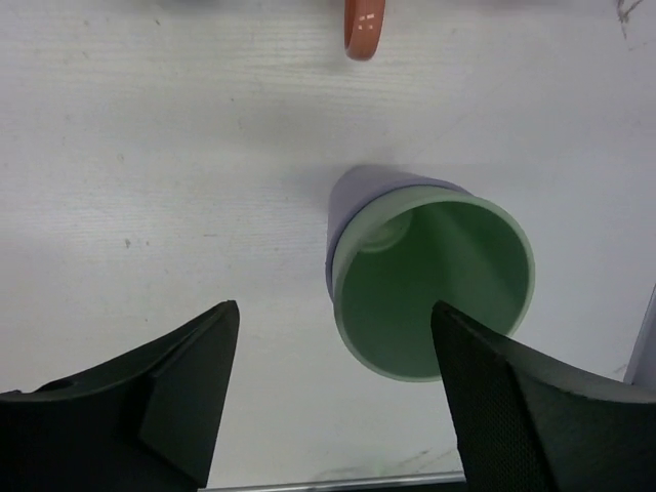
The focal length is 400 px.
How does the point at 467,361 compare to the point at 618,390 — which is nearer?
the point at 618,390

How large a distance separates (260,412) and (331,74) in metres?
0.301

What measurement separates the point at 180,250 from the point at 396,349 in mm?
199

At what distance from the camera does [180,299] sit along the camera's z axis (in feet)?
1.081

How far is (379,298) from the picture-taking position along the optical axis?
9.16 inches

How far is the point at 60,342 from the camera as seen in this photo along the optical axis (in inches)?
13.07

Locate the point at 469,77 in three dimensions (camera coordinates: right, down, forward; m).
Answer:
(0.097, -0.127, 0.290)

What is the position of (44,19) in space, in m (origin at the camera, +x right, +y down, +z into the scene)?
(-0.183, -0.146, 0.251)

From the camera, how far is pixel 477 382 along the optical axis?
99 mm

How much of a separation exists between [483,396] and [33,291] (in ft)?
1.147

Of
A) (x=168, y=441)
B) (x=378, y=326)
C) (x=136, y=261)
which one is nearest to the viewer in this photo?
(x=168, y=441)

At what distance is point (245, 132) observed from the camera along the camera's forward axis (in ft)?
0.944

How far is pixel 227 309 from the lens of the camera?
0.438 ft

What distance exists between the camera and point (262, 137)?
290 mm

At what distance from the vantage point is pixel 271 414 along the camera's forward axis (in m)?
0.382

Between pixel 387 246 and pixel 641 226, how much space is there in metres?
0.235

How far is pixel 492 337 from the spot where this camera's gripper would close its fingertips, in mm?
62

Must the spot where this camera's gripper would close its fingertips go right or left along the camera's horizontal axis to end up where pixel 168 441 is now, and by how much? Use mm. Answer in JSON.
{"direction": "left", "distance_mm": 35}

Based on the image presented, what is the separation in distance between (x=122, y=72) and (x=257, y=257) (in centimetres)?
15.9

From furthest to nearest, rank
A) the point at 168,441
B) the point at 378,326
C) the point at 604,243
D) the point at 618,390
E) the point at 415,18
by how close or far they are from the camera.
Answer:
the point at 604,243 → the point at 415,18 → the point at 378,326 → the point at 168,441 → the point at 618,390

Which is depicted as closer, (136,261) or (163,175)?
(163,175)

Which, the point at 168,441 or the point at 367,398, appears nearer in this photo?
the point at 168,441

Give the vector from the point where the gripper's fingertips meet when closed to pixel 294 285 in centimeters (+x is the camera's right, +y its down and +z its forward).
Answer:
(-3.3, 1.0, 18.6)

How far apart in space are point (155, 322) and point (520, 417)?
319 millimetres

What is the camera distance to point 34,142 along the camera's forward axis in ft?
0.903

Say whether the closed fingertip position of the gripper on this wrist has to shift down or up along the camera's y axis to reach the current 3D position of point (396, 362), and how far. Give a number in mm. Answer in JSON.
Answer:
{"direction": "down", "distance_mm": 32}

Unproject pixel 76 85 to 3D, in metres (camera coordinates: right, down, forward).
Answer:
(-0.173, -0.111, 0.265)
